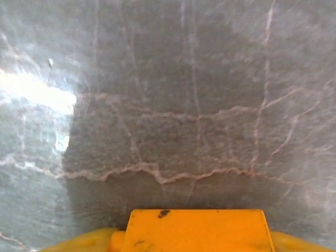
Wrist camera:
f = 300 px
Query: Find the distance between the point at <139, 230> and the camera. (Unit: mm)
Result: about 80 mm
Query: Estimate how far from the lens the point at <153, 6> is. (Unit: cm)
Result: about 6.8 cm
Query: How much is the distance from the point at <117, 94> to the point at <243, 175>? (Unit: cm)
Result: about 4.2 cm
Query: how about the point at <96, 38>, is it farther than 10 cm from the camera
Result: no
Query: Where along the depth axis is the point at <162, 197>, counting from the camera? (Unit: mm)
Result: about 89 mm
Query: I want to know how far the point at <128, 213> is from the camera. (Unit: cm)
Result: about 9.2 cm
